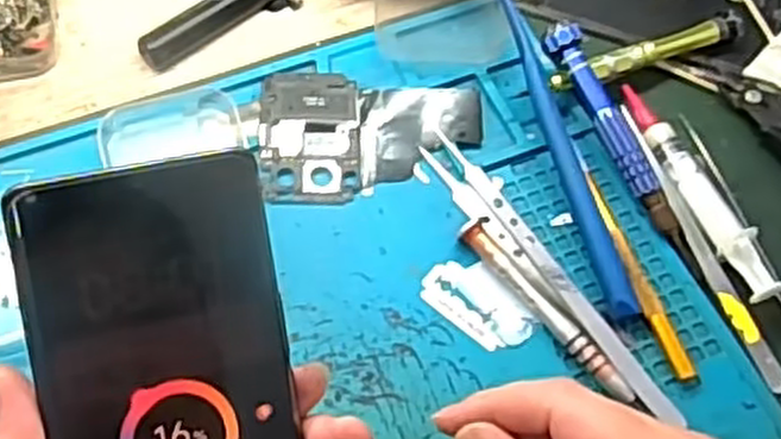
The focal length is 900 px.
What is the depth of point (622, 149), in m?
0.390
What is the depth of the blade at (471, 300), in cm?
37.4
